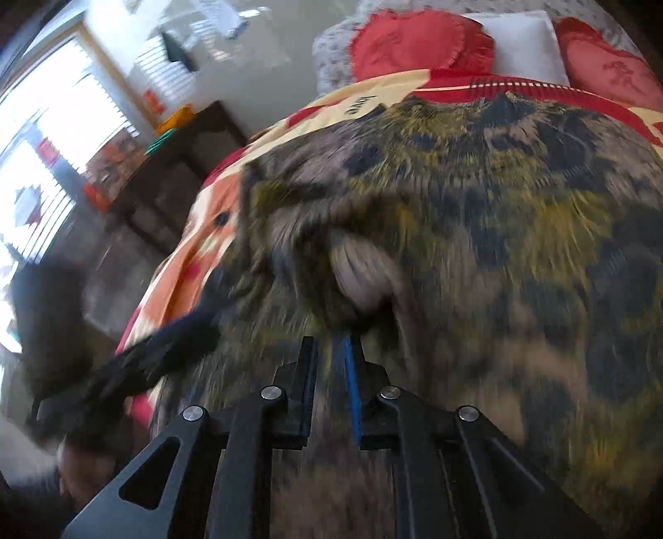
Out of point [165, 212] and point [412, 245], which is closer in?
Point [412, 245]

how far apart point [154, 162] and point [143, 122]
37.5 inches

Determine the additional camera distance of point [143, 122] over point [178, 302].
46.5 inches

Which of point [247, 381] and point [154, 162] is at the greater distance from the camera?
Point [154, 162]

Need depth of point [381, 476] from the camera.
3.8 inches

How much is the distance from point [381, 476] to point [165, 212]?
64.0 inches

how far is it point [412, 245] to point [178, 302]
11.0 inches

